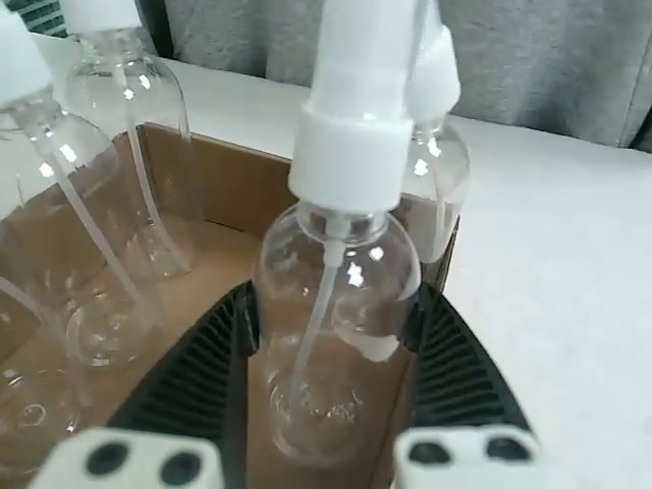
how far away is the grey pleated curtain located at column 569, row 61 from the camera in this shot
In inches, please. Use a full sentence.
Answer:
From where the picture was taken, the grey pleated curtain located at column 569, row 61 is about 13.5 in away.
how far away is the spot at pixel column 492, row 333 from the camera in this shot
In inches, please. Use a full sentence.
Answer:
From where the picture was taken, the spot at pixel column 492, row 333 is about 9.6 in away.
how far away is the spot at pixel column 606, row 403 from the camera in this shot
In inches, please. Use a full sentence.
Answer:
From where the picture was taken, the spot at pixel column 606, row 403 is about 8.6 in away.
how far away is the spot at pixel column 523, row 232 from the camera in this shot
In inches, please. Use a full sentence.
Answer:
From where the picture was taken, the spot at pixel column 523, row 232 is about 12.3 in away.
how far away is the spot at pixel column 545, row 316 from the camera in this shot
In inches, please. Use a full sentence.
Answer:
From where the picture was taken, the spot at pixel column 545, row 316 is about 10.2 in away.
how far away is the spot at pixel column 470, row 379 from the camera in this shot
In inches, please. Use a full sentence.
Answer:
From where the picture was taken, the spot at pixel column 470, row 379 is about 3.8 in away.
